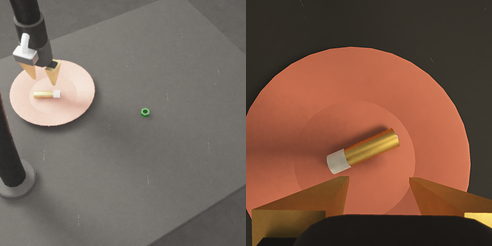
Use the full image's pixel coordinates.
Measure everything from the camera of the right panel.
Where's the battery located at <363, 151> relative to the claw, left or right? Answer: Left
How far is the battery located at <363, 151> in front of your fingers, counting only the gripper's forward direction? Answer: 14 millimetres
